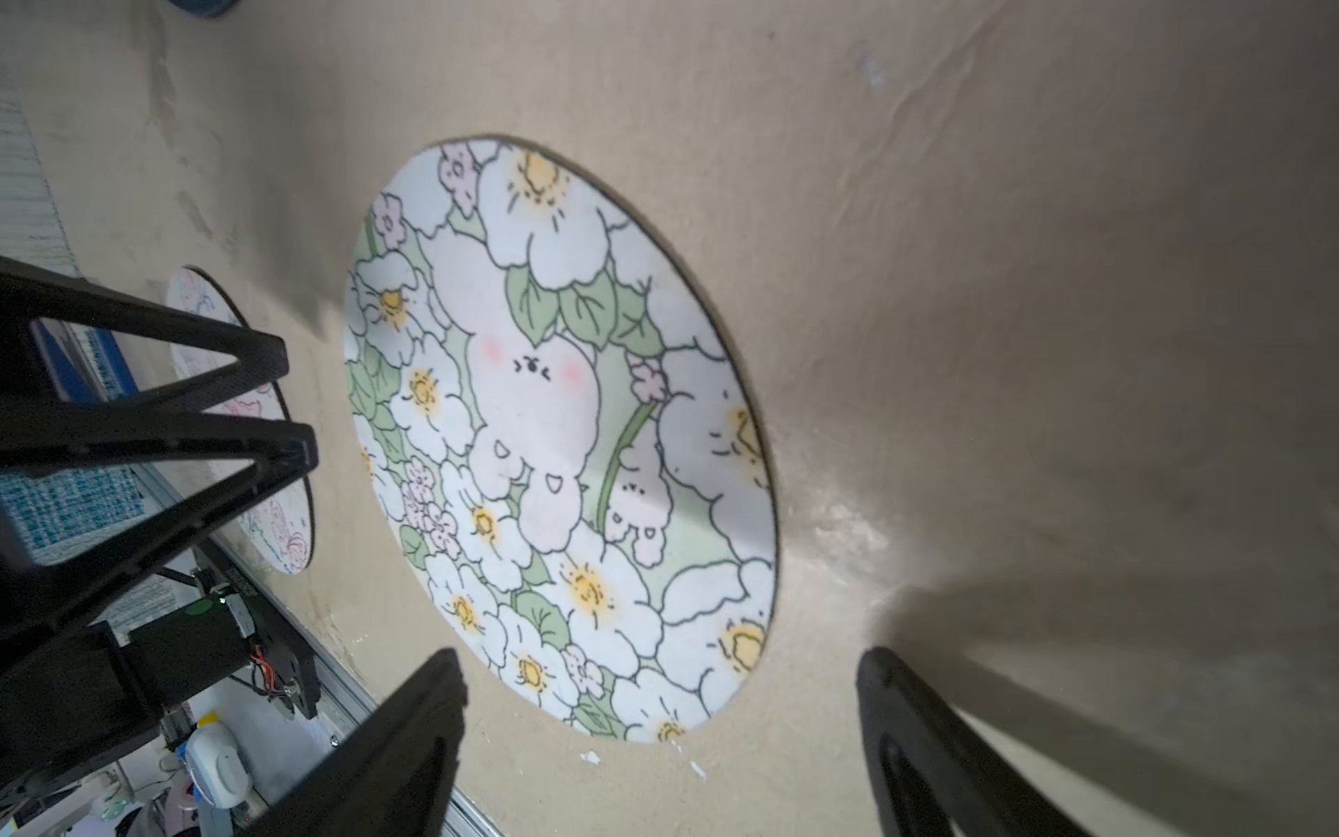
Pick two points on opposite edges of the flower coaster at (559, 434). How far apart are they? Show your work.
Real size ≈ 17.4 cm
Opposite edges: (427, 147), (694, 729)
Size in the image = √((694 - 427)² + (729 - 147)²) = 640 px
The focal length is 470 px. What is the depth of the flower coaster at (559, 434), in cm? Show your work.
Depth = focal length · real size / size in the image = 470 · 17.4 / 640 = 12.8 cm
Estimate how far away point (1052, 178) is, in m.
0.066
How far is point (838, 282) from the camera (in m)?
0.085
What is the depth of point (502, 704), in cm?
20.2
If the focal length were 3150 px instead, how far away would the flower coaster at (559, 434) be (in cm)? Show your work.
Depth = focal length · real size / size in the image = 3150 · 17.4 / 640 = 85.6 cm
